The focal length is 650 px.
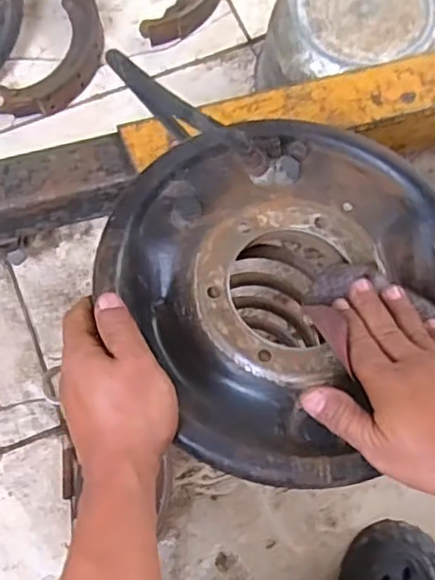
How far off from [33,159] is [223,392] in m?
0.35

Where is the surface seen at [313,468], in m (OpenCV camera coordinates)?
(0.059, 0.110, 0.396)

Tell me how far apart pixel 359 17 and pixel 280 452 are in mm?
563

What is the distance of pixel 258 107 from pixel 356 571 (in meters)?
0.48

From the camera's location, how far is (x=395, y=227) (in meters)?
0.49

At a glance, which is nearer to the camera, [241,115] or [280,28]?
[241,115]

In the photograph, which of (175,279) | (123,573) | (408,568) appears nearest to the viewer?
(123,573)

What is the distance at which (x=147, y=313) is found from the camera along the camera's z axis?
45.6cm

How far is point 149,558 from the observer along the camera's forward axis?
13.00 inches

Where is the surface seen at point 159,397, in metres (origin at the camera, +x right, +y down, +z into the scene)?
(-0.035, 0.064, 0.381)

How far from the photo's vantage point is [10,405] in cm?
73.9

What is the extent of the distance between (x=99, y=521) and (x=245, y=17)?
2.551ft

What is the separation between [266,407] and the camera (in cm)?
43.2

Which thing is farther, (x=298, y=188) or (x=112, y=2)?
(x=112, y=2)

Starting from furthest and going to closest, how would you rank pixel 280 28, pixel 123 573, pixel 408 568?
1. pixel 280 28
2. pixel 408 568
3. pixel 123 573

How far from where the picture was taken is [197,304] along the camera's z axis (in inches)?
17.60

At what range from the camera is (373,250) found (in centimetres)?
47.7

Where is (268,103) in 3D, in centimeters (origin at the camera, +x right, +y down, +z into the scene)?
(5.1, -18.9, 67.7)

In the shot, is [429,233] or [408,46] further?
[408,46]

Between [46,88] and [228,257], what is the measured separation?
0.51 m

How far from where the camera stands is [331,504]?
0.69m

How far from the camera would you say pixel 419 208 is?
19.30 inches

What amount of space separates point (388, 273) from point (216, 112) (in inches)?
11.31
